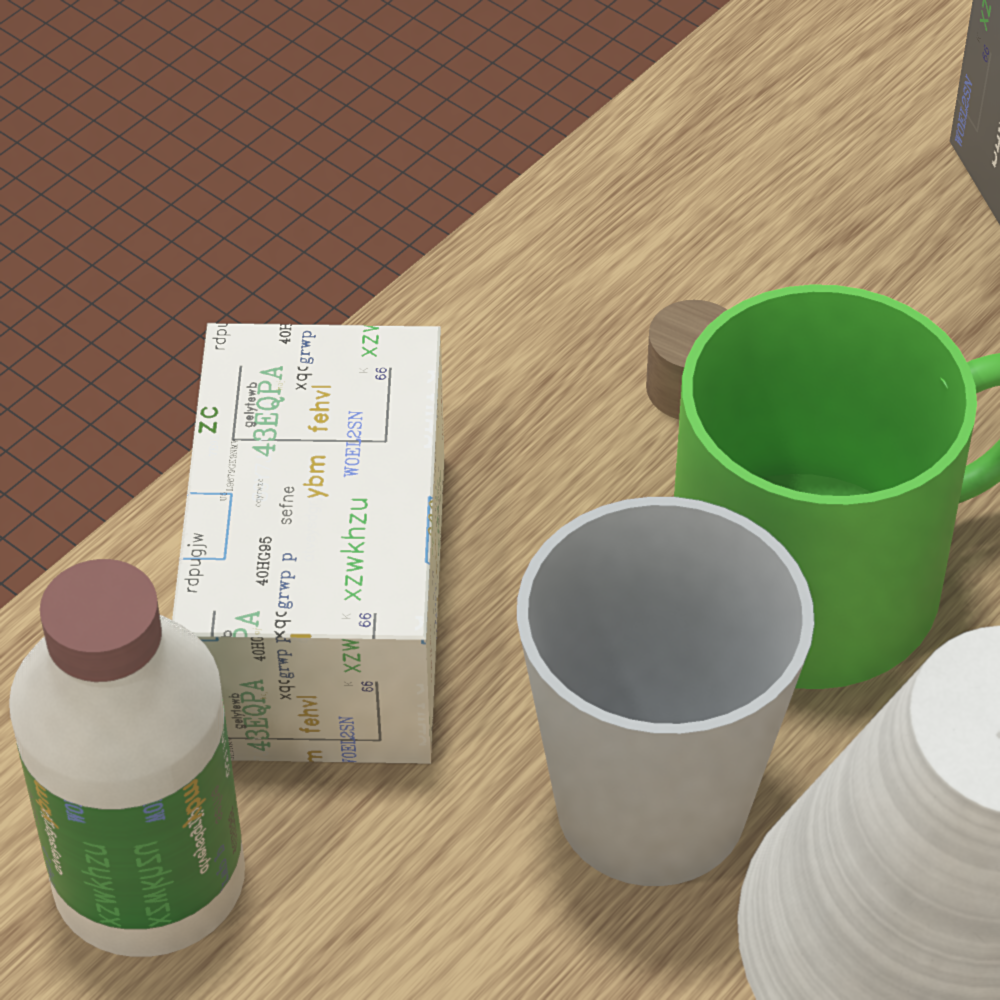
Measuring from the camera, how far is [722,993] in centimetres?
79.1

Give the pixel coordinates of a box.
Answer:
(318, 538)

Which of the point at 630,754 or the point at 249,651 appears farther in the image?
the point at 249,651

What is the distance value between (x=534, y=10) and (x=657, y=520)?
153.6 cm

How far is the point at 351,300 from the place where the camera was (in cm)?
206.4

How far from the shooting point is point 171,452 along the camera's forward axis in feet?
6.467

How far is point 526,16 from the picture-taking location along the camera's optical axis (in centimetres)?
226.3

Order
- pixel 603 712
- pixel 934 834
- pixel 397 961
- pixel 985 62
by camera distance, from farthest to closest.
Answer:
pixel 985 62 > pixel 397 961 > pixel 603 712 > pixel 934 834

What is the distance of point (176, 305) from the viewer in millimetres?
2061

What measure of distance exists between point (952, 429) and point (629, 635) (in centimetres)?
11.7

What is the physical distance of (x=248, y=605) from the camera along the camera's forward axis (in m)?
0.799

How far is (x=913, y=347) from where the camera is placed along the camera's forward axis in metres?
0.843

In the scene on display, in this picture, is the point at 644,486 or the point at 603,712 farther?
the point at 644,486

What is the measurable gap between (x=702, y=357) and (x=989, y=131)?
0.198m

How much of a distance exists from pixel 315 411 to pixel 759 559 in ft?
0.493

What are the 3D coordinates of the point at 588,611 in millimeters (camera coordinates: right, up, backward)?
(25, -32, -801)

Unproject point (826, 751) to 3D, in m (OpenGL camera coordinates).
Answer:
(0.098, -0.075, -0.843)

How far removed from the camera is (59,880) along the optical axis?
0.785 meters
